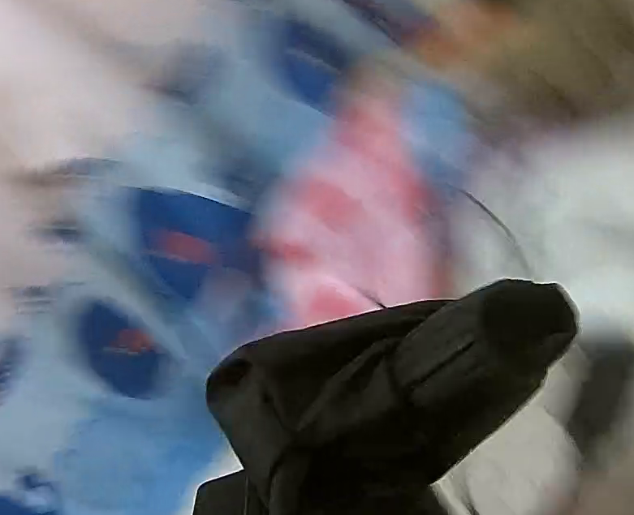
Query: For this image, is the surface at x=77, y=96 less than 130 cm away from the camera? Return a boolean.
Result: true
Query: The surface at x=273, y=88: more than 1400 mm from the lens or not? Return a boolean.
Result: false
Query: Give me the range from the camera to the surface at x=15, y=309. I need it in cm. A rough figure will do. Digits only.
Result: 79
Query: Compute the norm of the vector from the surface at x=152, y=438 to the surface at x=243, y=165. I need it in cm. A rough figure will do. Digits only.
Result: 52
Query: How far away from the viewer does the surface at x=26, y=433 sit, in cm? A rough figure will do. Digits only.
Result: 79
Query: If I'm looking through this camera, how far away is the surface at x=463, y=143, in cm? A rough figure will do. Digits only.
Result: 54
